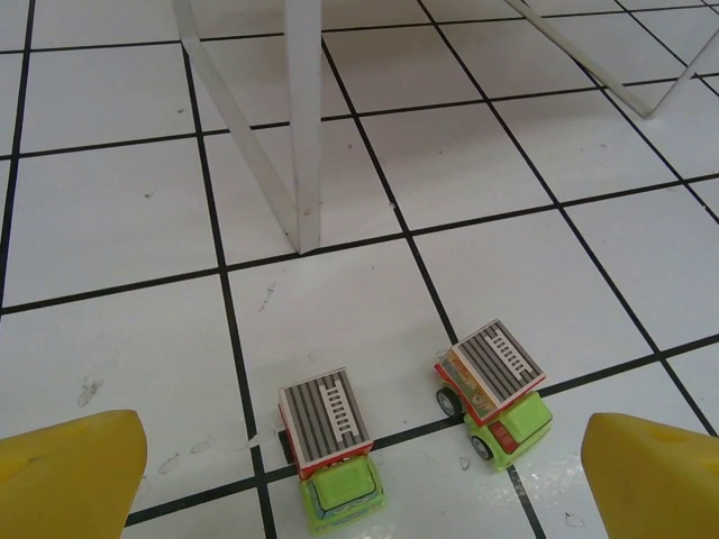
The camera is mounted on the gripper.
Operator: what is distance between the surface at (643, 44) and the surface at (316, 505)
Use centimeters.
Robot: 45.0 centimetres
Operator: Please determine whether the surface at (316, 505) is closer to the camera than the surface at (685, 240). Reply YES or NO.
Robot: YES
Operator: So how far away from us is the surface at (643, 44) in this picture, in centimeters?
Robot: 38.5 centimetres
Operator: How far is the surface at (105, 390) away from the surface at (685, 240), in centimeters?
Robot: 32.2 centimetres
